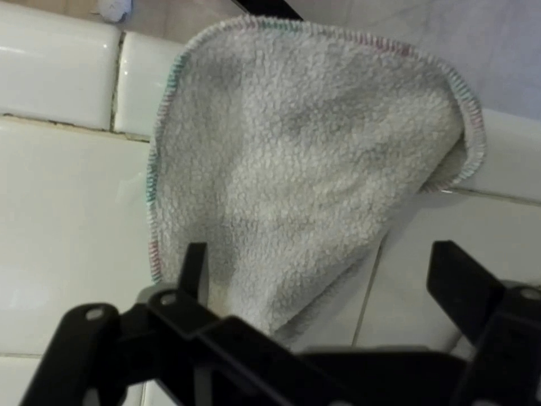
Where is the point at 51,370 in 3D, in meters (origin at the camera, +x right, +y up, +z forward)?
(-0.046, -0.035, 0.084)

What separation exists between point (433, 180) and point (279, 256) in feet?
0.269

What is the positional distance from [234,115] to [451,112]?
0.310 ft

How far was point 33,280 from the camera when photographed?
18.1cm

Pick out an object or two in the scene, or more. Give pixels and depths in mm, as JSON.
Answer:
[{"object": "white tiled counter", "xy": [16, 237], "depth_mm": 175}, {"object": "towel", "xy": [308, 151], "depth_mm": 180}]

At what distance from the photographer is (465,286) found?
0.139 m

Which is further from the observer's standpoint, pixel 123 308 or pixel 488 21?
pixel 488 21

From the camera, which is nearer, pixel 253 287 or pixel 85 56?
pixel 85 56

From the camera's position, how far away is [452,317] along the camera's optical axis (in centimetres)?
14.8

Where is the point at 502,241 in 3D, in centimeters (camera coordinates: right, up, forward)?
(12.9, -2.2, 23.9)

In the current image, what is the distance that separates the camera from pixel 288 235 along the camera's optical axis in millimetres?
196

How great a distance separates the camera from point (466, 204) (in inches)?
8.94

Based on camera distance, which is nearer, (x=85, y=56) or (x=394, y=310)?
(x=85, y=56)

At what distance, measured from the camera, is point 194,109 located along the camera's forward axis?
0.171m

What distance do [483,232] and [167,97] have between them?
0.182 metres

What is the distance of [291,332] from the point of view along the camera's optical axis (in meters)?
0.212

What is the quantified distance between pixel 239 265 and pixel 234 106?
0.076 metres

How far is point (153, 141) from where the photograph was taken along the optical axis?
0.546 feet
